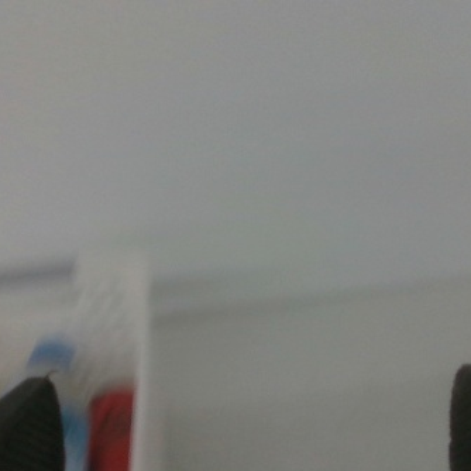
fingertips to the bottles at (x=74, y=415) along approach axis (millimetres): 292
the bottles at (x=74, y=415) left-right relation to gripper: left
